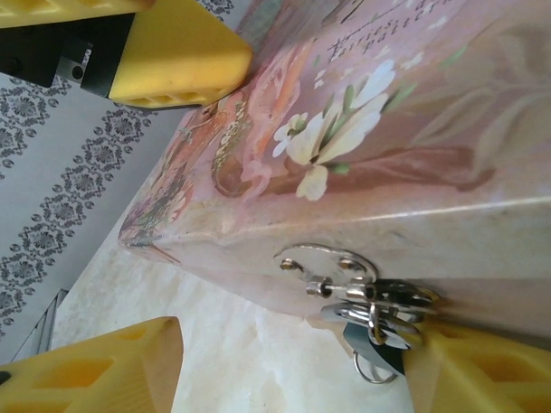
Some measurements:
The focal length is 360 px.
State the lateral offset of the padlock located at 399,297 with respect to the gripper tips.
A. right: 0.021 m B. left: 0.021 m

A

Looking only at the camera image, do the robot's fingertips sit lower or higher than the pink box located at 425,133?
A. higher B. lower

B

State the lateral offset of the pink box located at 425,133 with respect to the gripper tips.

right: 0.019 m

